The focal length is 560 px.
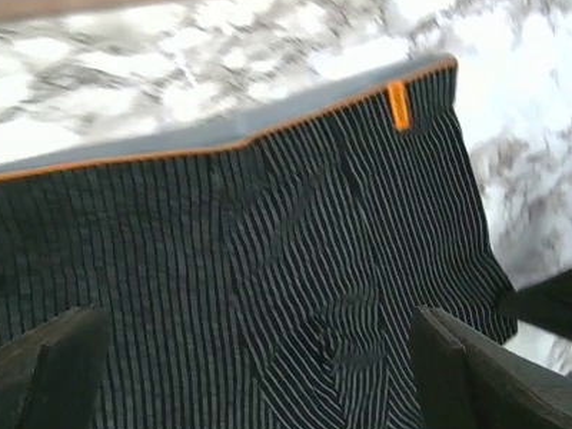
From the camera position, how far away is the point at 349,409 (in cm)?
34.1

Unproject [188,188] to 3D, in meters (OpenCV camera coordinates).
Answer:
(-0.048, -0.013, 0.278)

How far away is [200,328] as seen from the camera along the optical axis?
289mm

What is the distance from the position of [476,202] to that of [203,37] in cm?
22.3

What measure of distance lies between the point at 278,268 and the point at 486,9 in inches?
9.99

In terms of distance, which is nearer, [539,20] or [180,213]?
[180,213]

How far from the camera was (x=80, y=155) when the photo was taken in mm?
258

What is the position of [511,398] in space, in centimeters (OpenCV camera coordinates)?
(3.5, 2.8, 8.5)

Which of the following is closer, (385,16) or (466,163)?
(385,16)

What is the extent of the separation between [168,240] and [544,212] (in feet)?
1.071

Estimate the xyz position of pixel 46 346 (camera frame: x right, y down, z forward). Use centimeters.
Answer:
(-4.8, 2.6, 10.9)

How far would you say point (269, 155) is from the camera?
0.307 meters

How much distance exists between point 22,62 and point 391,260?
236 millimetres

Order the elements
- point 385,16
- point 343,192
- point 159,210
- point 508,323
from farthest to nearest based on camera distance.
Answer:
point 508,323
point 385,16
point 343,192
point 159,210

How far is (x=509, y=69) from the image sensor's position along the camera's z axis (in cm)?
43.2

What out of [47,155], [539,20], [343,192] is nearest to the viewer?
[47,155]

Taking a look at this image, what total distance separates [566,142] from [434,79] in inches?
7.27

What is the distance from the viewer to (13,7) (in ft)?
0.753

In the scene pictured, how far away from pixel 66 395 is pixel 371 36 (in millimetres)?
296

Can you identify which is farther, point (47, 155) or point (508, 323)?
point (508, 323)

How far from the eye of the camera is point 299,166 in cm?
31.9

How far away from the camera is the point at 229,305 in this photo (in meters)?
0.299

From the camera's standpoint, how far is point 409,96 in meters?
0.353
